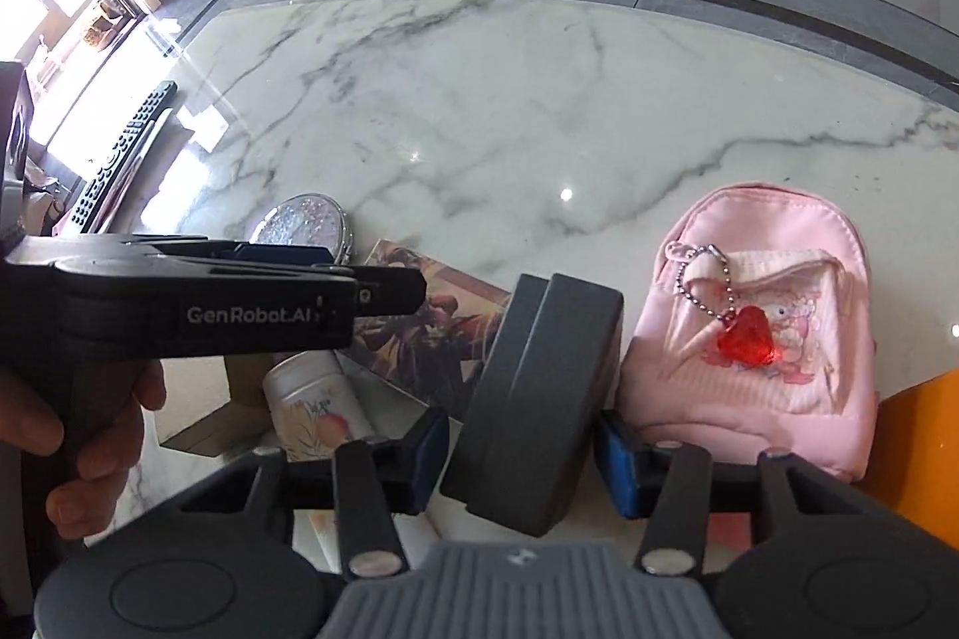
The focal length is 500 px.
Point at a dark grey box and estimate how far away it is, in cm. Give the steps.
Location: (538, 399)
Edges: (496, 522), (582, 281)
Span in the image = sqrt((582 - 496)^2 + (522 - 281)^2) = 256 px
True span ≈ 6.5 cm
Distance = focal length * true span / span in the image = 500 * 6.5 / 256 = 12.7 cm
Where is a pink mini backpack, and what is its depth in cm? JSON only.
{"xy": [758, 334], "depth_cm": 14.8}
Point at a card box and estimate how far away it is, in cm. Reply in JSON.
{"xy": [432, 334], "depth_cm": 20.5}
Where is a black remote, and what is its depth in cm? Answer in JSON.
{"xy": [123, 154], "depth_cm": 34.5}
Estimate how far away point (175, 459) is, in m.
0.23
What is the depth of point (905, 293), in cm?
19.4
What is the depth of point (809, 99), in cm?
24.4
